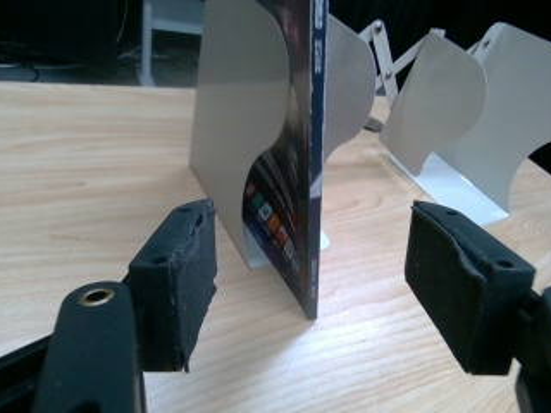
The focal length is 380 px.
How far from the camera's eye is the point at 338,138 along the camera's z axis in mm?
313

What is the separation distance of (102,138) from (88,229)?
4.81 inches

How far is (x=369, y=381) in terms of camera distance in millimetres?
244

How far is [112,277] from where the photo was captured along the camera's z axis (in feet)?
0.834

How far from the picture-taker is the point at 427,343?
10.93 inches

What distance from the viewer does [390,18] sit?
2.276 meters

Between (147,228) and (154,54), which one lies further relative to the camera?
(154,54)

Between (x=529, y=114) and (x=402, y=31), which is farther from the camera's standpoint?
(x=402, y=31)

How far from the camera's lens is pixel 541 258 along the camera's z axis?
0.393 meters

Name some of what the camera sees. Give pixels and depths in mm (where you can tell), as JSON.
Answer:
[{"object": "book", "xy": [295, 162]}, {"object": "bookend", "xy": [243, 129], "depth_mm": 248}]

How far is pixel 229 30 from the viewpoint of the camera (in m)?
0.245

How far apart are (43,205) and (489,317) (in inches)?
12.11

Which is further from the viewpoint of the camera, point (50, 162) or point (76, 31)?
point (76, 31)

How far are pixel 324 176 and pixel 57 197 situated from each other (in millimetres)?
254

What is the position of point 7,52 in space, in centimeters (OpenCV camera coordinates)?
(-118.4, -68.1, 164.1)

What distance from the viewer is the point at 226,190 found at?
29.4 centimetres

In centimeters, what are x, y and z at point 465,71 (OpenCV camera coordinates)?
(17.8, -12.6, 34.7)

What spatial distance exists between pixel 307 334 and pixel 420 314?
10.2 centimetres
